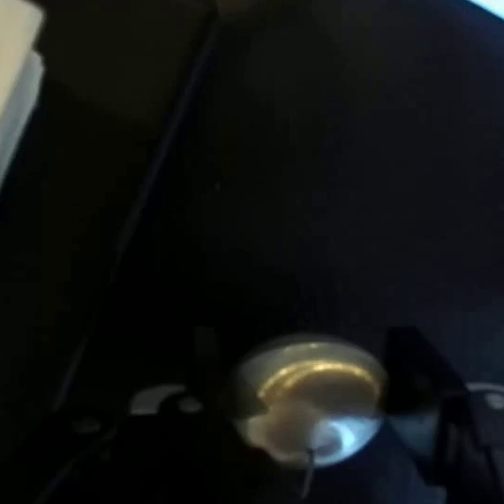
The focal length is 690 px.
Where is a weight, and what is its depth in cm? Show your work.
Position in the image: (318, 405)
Edge pixels: (308, 335), (308, 468)
Apparent size = 468 - 335 = 133 px
Actual size ≈ 3.1 cm
Distance from the camera = focal length × actual size / apparent size = 690 × 3.1 / 133 = 16.1 cm
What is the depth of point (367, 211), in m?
0.194
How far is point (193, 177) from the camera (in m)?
0.187
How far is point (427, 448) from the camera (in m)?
0.140
